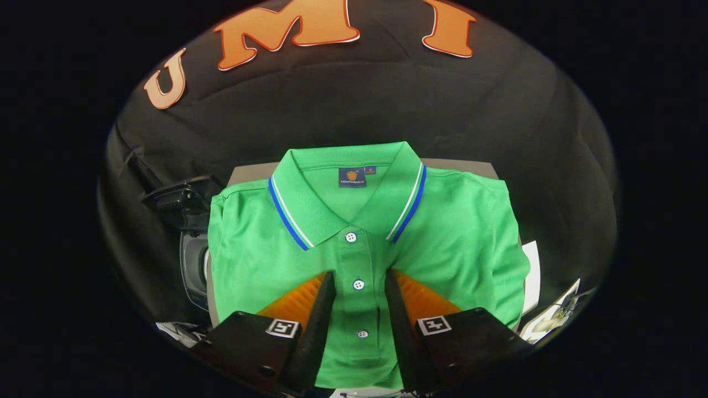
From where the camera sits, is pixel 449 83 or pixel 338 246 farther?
pixel 449 83

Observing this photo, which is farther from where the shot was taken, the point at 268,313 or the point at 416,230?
the point at 416,230

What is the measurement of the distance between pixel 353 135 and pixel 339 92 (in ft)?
0.645

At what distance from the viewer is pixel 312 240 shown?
14.6cm

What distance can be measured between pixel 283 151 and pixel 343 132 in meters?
0.250

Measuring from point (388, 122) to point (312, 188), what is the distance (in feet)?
1.621

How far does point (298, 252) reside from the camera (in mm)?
143

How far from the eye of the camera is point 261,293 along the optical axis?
116 millimetres

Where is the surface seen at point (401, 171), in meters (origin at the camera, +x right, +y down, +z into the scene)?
(0.042, -0.034, 0.169)

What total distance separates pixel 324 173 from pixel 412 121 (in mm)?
501

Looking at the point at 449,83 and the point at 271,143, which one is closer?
the point at 449,83

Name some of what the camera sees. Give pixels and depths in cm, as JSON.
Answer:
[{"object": "shirt", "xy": [365, 232], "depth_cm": 14.8}]

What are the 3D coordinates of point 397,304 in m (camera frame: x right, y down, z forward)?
(0.023, 0.068, 0.085)

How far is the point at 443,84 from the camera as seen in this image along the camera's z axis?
1.244 ft

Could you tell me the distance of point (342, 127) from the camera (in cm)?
55.8

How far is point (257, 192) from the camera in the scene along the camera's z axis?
0.583 feet

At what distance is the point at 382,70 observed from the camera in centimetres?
35.3

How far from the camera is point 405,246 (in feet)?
0.470
